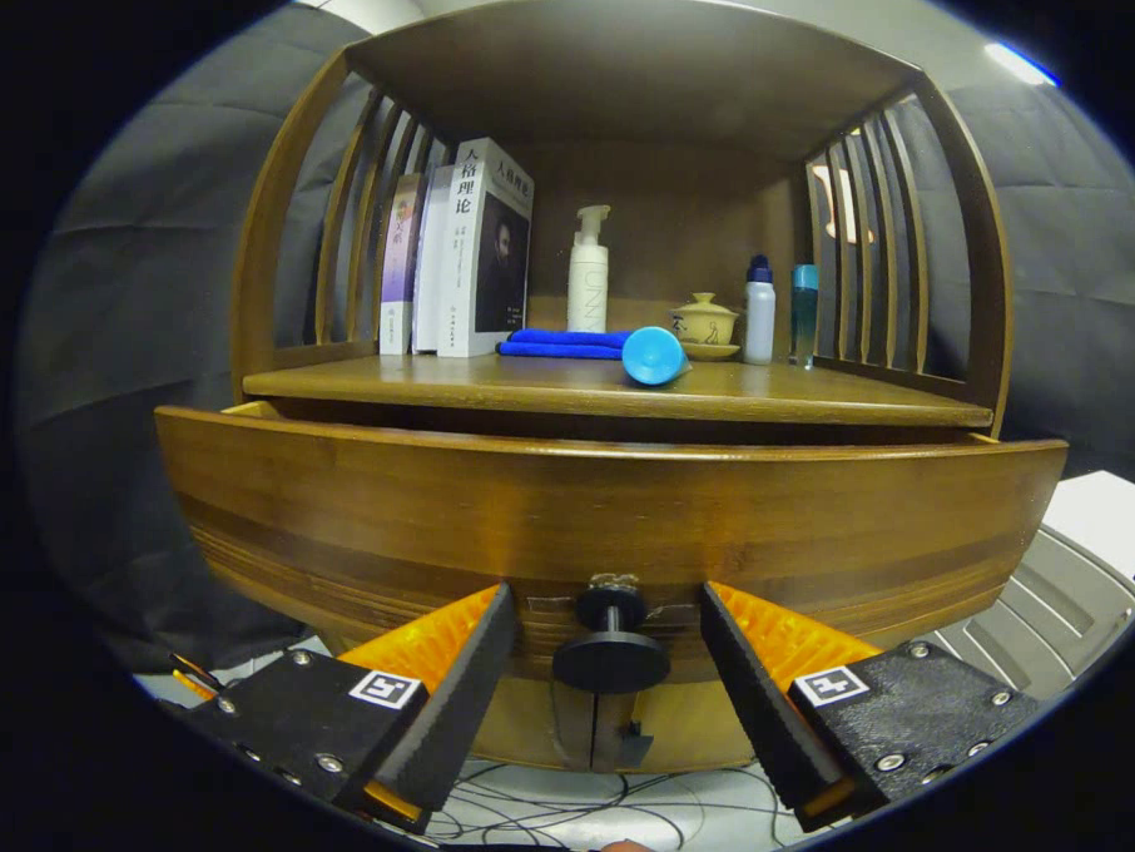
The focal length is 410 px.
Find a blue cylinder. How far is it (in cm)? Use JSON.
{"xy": [653, 355], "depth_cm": 20.2}
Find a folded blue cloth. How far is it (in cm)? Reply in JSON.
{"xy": [561, 338], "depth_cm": 38.6}
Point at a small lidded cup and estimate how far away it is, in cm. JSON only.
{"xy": [704, 322], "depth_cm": 40.6}
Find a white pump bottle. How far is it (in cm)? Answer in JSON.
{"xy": [588, 273], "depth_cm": 41.6}
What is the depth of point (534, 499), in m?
0.13
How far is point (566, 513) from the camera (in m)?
0.13
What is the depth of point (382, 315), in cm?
37.3
